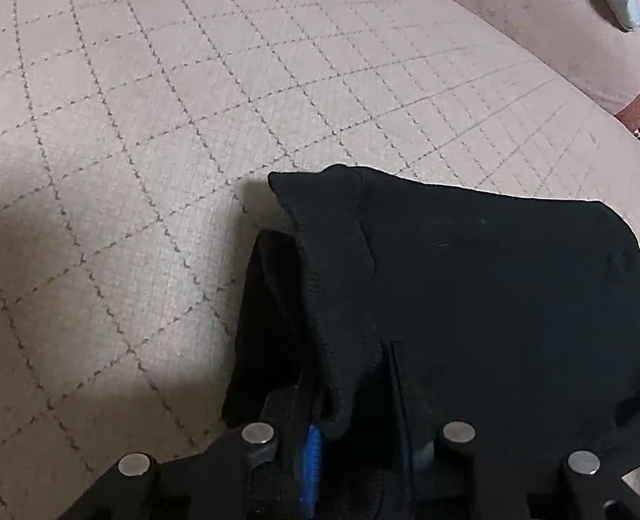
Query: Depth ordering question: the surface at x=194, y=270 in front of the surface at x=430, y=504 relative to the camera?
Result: No
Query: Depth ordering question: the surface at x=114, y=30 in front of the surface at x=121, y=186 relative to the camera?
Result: No
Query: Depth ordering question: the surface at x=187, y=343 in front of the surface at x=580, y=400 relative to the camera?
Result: Yes
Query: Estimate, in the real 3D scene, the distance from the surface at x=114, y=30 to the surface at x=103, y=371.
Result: 17.2 cm
